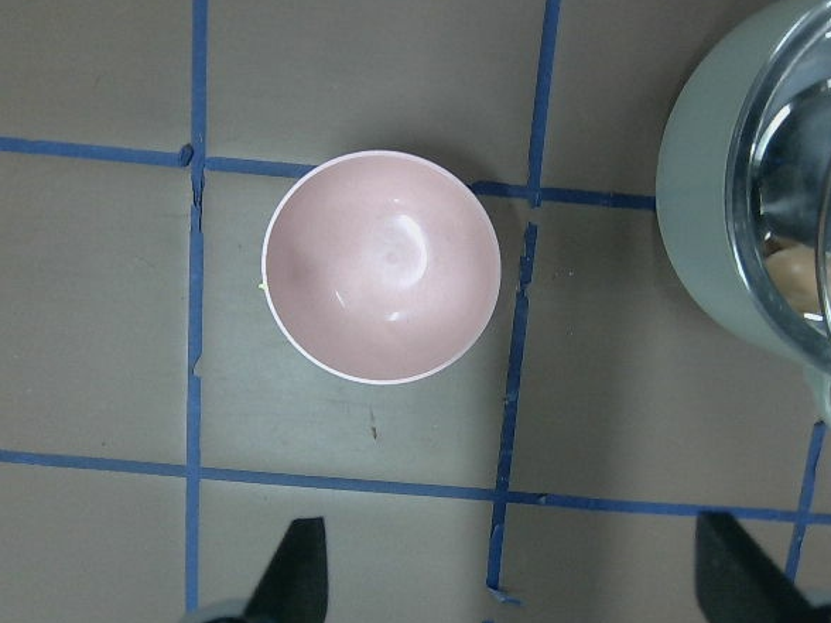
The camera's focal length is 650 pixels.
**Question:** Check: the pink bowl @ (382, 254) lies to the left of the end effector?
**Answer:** yes

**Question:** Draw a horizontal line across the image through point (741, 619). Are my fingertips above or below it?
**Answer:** The fingertips appear above point (741, 619) in the image.

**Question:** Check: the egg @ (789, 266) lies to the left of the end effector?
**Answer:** no

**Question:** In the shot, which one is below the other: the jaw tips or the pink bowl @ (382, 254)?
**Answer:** The jaw tips appear below the pink bowl @ (382, 254) in the shot.

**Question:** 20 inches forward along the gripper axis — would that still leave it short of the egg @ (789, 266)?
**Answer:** no

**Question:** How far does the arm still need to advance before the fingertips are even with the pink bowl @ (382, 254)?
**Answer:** That'd be 315 millimetres.

